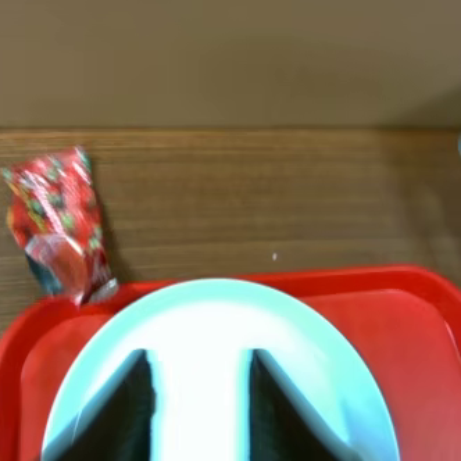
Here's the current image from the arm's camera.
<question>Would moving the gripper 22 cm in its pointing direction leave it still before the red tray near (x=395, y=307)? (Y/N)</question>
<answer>N</answer>
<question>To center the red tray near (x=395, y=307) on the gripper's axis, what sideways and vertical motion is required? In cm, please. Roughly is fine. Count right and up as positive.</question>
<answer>13, -12</answer>
